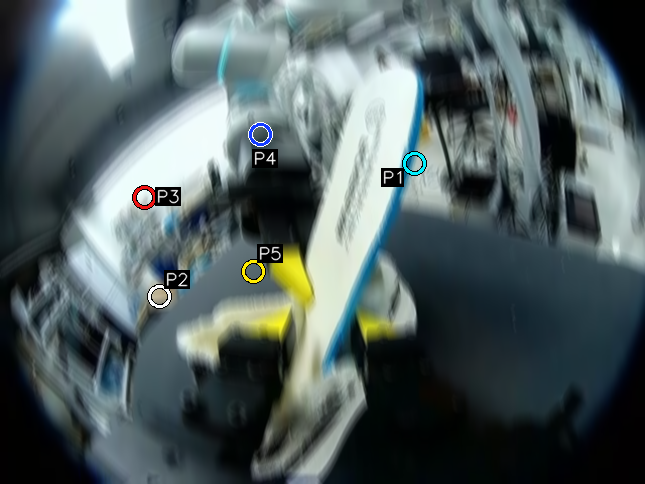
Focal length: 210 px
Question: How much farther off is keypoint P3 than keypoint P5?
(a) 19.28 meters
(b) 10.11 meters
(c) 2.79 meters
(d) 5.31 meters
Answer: c

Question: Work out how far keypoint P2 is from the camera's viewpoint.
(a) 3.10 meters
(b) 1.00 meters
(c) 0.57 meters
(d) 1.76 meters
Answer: b

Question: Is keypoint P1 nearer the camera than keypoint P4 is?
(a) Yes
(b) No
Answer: b

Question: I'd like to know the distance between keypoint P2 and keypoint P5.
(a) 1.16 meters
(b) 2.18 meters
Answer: a

